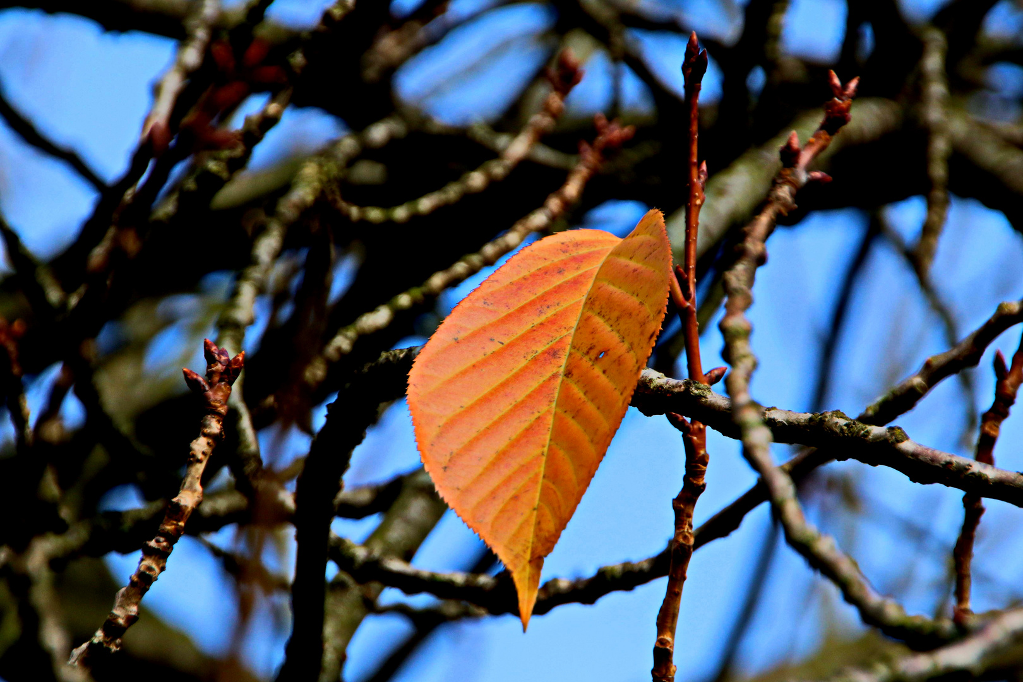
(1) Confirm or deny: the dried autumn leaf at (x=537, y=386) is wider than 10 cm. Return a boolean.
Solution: false
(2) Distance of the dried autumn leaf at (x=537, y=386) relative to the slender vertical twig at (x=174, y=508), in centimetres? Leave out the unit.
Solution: 9.2
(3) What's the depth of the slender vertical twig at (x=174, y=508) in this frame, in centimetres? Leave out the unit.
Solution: 24.9
